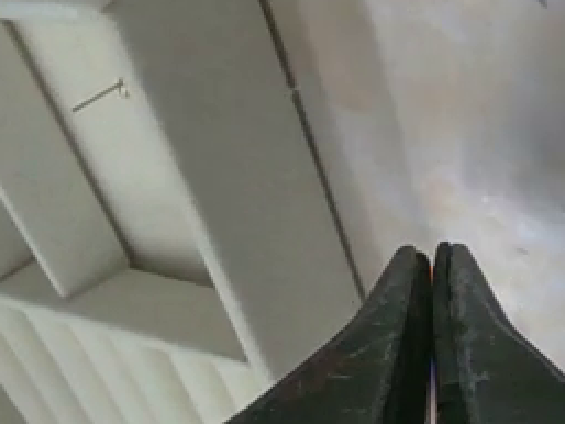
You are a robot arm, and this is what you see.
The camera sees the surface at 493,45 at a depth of 13.6cm.
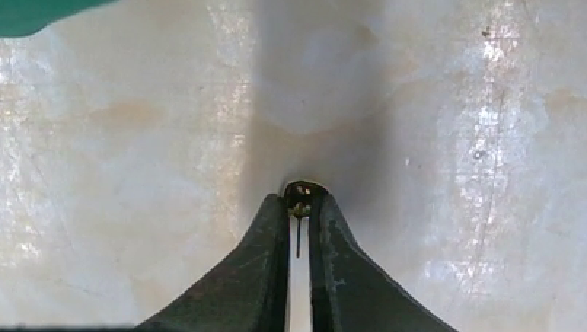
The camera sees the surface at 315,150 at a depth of 14.6cm.
